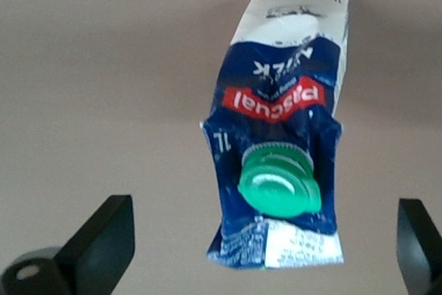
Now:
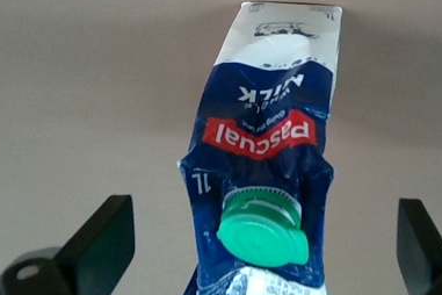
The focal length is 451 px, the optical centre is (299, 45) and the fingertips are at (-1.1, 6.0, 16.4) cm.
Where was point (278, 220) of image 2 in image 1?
[292, 171]
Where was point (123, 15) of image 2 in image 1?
[141, 9]
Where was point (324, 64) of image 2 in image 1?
[331, 39]
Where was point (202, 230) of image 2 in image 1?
[224, 185]
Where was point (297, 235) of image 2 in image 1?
[310, 185]
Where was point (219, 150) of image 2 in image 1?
[237, 113]
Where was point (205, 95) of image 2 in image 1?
[223, 69]
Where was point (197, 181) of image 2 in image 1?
[219, 140]
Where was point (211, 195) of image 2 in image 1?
[231, 153]
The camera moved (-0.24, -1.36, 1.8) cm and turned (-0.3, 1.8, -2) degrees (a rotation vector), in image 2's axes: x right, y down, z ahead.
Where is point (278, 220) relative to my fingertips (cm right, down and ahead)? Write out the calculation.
In image 1: (292, 171)
Lens distortion: small
Corrected for the turn = (292, 171) rotated by (0.3, -1.8, 2) degrees = (273, 168)
Parallax in y = 168 − 220 = -52 px
Pixels from centre = 168 − 45 = 123 px
Depth = (focal length × move down − pixels from centre × move ahead) ÷ parallax = (451 × (-1.36) − 123 × 1.8) ÷ (-52) = (-613.36 − 221.4) ÷ (-52) = -834.76 ÷ (-52) = 16.1 cm
Right of the camera = (x − centre x) × depth ÷ focal length = (278 − 299) × 16.1 ÷ 451 = -0.7 cm
Down from the camera = (y − centre y) × depth ÷ focal length = (220 − 45) × 16.1 ÷ 451 = 6.2 cm
From the fingertips = (right, down, depth) − fingertips = (-0.7, 6.2, 16.1) − (-1.1, 6.0, 16.4) = (0.4, 0.2, -0.3) cm
If I closed now, would that point be between the fingertips? yes
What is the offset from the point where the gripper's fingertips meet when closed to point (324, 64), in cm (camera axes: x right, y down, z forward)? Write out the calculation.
In image 1: (331, 39)
Lens distortion: small
Corrected for the turn = (331, 39) rotated by (0.3, -1.8, 2) degrees = (317, 38)
Parallax in y = 38 − 64 = -26 px
Pixels from centre = 38 − 45 = -7 px
Depth = (focal length × move down − pixels from centre × move ahead) ÷ parallax = (451 × (-1.36) − (-7) × 1.8) ÷ (-26) = (-613.36 − (-12.6)) ÷ (-26) = -600.76 ÷ (-26) = 23.1 cm
Right of the camera = (x − centre x) × depth ÷ focal length = (324 − 299) × 23.1 ÷ 451 = 1.3 cm
Down from the camera = (y − centre y) × depth ÷ focal length = (64 − 45) × 23.1 ÷ 451 = 1.0 cm
From the fingertips = (right, down, depth) − fingertips = (1.3, 1.0, 23.1) − (-1.1, 6.0, 16.4) = (2.4, -5.0, 6.7) cm
If I closed now, would that point be between the fingertips? no
